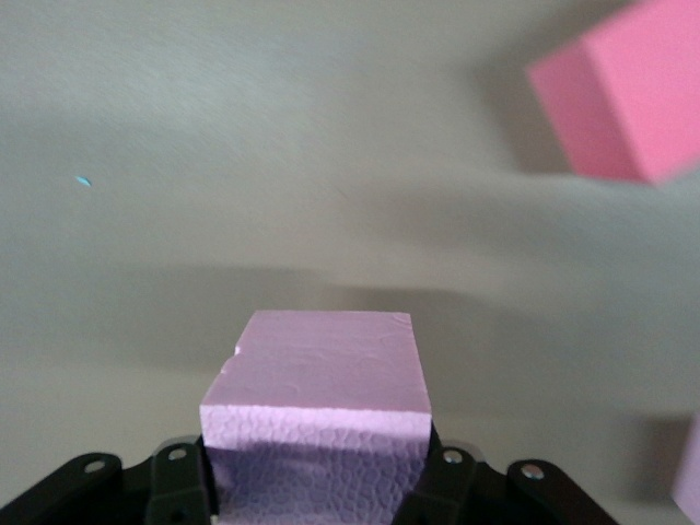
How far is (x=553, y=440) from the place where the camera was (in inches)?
10.17

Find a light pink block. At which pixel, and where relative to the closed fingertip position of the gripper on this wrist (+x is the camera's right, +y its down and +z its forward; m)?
[322,398], offset (0.002, -0.027, -0.050)

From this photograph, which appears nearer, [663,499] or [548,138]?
[548,138]

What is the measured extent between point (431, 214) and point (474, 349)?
83 mm

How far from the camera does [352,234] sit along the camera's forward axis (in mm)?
231

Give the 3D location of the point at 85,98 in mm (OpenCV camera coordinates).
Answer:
(-139, -88, 219)

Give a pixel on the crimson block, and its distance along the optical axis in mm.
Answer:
(625, 105), 154 mm

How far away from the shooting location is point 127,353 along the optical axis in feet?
0.84

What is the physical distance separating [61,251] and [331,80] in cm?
18.0

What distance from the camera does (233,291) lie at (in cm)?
24.3

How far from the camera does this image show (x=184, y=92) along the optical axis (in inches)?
8.50

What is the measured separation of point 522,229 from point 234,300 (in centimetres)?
16.4

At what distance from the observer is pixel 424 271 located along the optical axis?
0.23 m

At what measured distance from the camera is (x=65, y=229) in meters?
0.24

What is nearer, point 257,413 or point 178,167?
point 257,413

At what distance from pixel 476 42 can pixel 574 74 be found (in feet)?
0.18

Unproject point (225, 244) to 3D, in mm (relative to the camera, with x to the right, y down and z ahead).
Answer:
(-71, -13, 236)

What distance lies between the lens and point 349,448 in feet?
0.37

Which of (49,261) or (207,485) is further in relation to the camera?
(49,261)
